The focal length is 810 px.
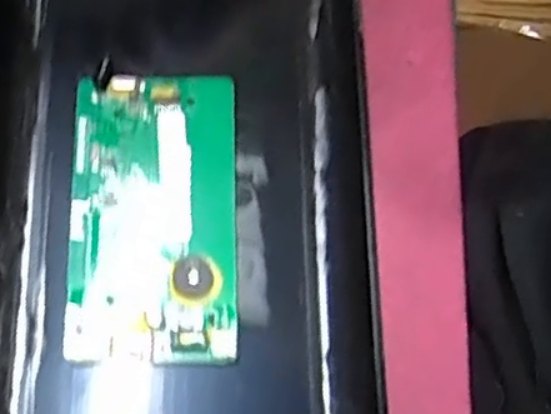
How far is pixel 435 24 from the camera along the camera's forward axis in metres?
0.33

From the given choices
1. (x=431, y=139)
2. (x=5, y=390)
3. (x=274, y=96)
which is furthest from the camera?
(x=274, y=96)

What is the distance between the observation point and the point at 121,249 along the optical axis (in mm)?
289

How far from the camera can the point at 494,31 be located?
664 mm

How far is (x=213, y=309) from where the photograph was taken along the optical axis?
282 mm

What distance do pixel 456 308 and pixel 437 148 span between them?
0.06 metres

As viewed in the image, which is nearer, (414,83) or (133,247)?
(133,247)

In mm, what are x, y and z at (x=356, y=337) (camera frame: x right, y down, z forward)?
(27, 45, 285)

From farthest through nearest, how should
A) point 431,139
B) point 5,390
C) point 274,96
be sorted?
1. point 274,96
2. point 431,139
3. point 5,390

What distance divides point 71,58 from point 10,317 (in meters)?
0.17

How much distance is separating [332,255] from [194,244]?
5.0 cm

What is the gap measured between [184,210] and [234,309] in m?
0.04

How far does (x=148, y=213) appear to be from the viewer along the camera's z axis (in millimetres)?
293

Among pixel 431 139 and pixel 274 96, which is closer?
pixel 431 139

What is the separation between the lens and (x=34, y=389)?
11.01 inches

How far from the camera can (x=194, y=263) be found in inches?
11.26

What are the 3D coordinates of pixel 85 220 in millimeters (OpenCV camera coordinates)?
(-70, 5, 290)

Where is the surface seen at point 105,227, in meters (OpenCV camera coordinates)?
(-0.062, 0.007, 0.291)

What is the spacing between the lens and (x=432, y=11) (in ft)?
1.09

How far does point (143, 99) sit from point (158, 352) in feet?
0.31

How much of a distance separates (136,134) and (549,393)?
288 mm

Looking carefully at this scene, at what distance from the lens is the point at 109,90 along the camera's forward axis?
30.5 centimetres
